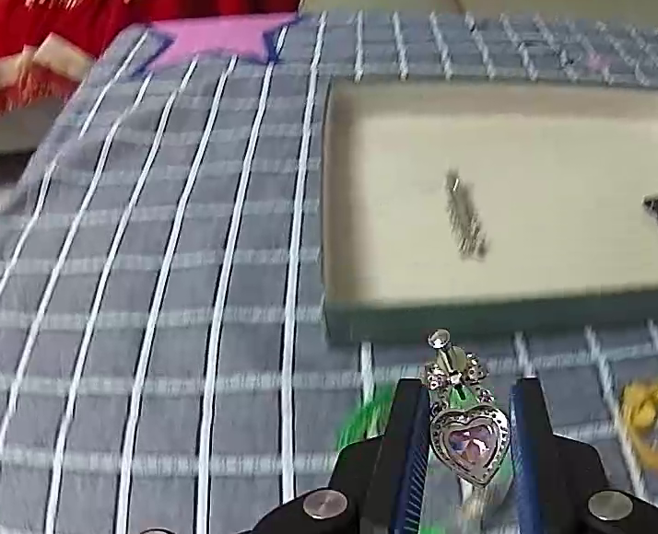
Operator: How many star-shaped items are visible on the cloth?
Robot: There is one star-shaped item on the cloth.
Operator: From the camera's point of view, is pixel (363, 388) or the grey checked tablecloth at pixel (143, 266) farther away?
Robot: grey checked tablecloth at pixel (143, 266)
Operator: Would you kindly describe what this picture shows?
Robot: A gripper holds a piece of jewelled, heart-shaped jewellery above a checked cloth, near a shallow open box containing small items.
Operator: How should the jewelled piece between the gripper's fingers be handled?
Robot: Gently, without squeezing the stones.
Operator: Please compute the straight-line distance between pixel (502, 338) and the silver clip at pixel (465, 215). Report lengths in centimetres. Number only.
Robot: 9.1
Operator: Which one's nearer, the shallow cream-lined tray at pixel (558, 307) or the silver heart pendant at pixel (467, 436)?
Robot: silver heart pendant
